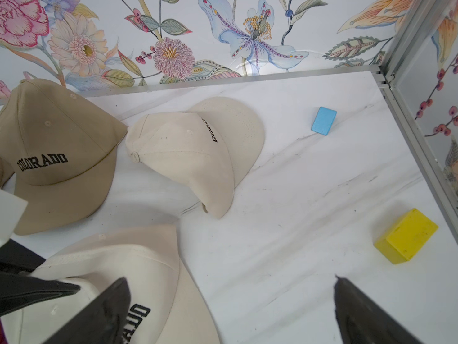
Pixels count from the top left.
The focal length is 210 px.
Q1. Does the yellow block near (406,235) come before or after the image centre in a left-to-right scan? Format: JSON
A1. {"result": "after"}

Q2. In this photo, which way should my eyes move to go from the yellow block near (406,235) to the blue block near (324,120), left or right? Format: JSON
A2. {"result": "left"}

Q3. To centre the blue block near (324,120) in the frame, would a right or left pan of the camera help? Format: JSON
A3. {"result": "right"}

